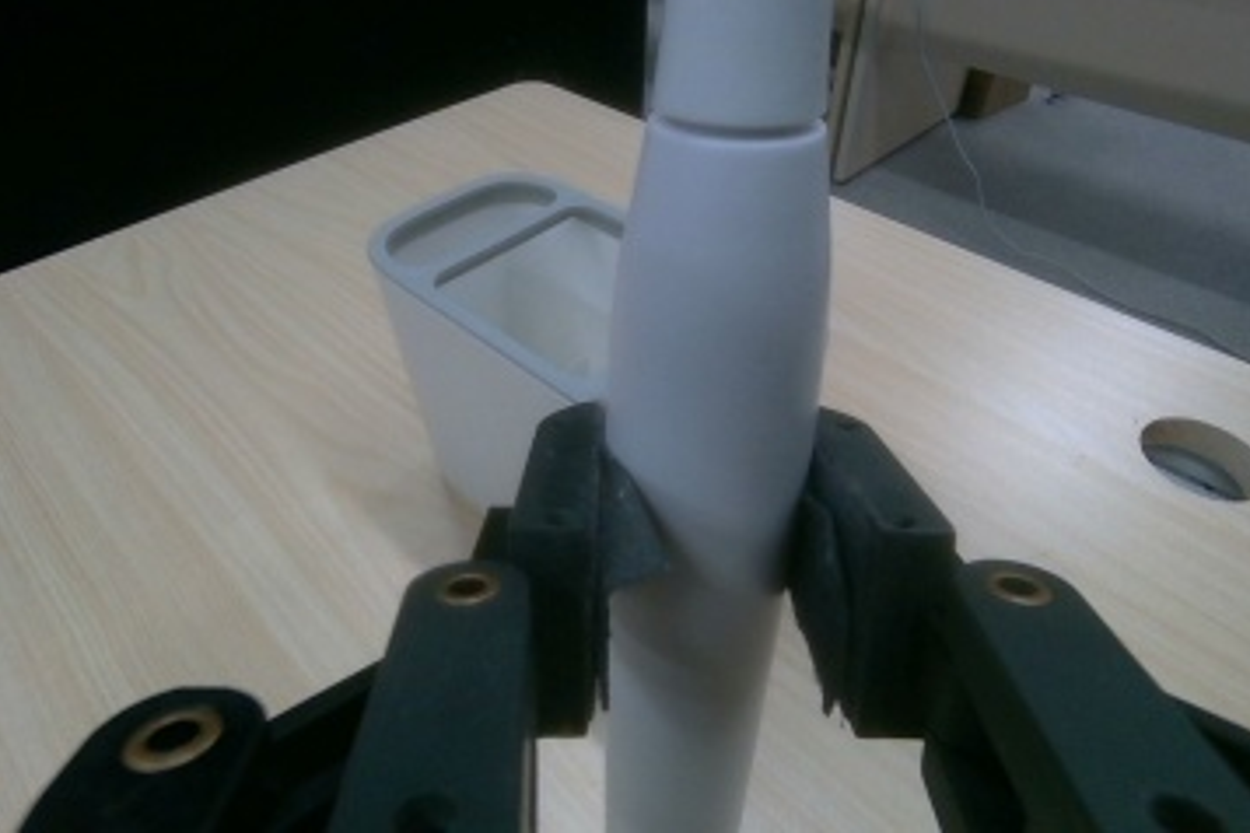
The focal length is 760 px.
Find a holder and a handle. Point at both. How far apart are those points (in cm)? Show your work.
Holder: pixel (467, 344), depth ≈ 22.5 cm
Handle: pixel (719, 344), depth ≈ 7.8 cm
Offset in the image plane ≈ 5.8 cm
Depth offset = 22.5 - 7.8 = 14.7 cm
Straight-line distance = √(offset in the image plane² + depth offset²) = √(5.8² + 14.7²) = 15.8 cm
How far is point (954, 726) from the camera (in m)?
0.070
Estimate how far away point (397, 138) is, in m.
0.561
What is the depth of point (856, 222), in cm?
47.1
